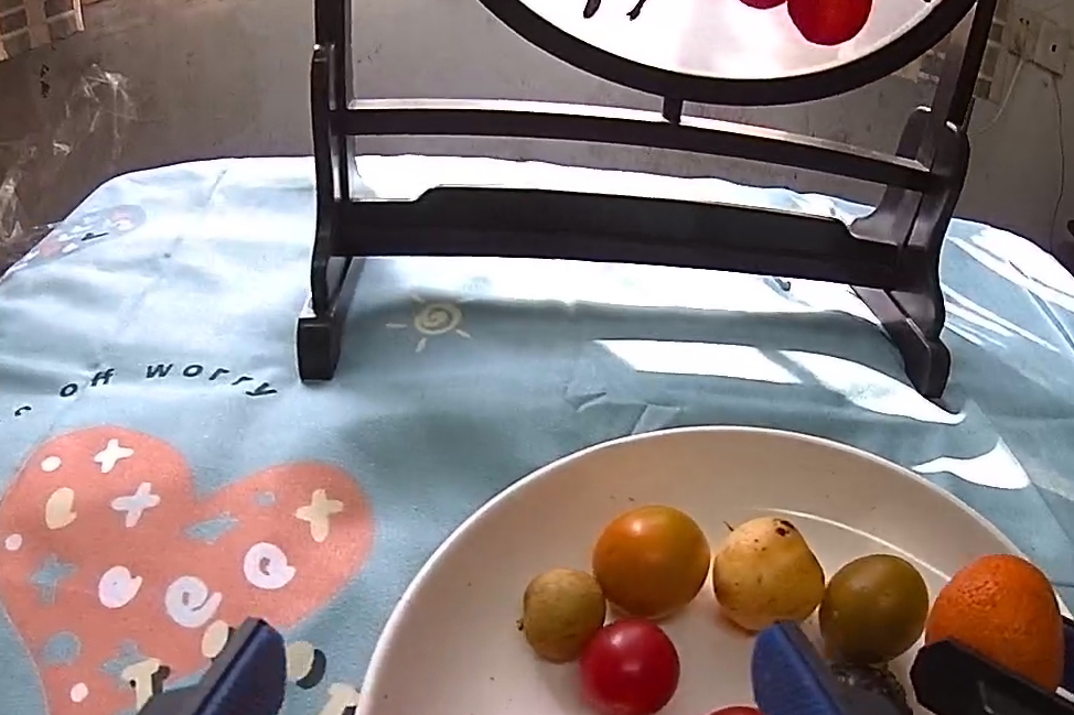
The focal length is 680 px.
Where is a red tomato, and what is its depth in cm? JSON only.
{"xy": [630, 667], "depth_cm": 18.6}
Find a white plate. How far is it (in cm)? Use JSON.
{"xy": [471, 712], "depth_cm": 19.2}
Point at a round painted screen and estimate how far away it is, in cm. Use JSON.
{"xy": [626, 228], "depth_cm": 35.3}
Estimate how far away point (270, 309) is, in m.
0.35
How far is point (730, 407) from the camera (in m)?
0.31
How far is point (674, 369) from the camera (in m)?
0.32
